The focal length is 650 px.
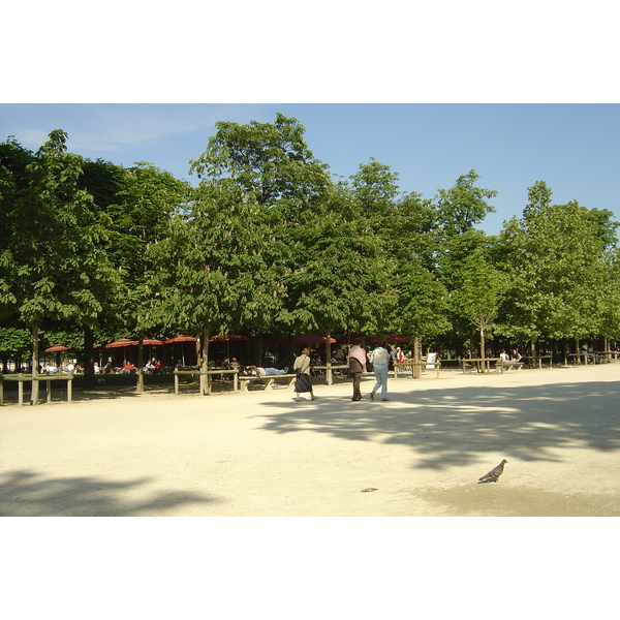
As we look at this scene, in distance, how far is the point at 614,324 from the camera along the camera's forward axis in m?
46.1

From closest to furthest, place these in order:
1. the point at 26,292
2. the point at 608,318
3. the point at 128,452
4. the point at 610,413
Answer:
the point at 128,452
the point at 610,413
the point at 26,292
the point at 608,318

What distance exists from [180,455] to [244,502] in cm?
321

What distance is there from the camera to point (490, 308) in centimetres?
3678

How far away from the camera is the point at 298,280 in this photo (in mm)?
25797

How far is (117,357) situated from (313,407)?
4459 cm

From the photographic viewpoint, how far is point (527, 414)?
12352 mm

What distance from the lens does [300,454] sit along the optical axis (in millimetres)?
8797

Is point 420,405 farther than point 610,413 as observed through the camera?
Yes

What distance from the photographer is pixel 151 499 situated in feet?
21.0

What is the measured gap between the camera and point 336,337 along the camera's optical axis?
4675 cm

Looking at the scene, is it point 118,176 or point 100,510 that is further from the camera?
point 118,176

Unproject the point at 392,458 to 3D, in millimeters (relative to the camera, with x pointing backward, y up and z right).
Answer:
(-8203, -1860, 1030)

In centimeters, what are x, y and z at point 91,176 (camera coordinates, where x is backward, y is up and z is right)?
(-2716, 556, -908)

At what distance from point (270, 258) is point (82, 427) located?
579 inches

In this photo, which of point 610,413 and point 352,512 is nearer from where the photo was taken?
point 352,512

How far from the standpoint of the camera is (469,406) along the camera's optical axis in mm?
14594

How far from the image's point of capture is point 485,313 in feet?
122

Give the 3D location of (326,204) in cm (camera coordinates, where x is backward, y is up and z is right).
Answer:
(-2850, 462, 70)

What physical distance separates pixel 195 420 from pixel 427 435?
5958 mm

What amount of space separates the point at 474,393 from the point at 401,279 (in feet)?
45.0

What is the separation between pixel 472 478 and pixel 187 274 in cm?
1641

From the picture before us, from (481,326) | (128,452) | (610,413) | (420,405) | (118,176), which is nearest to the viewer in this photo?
(128,452)
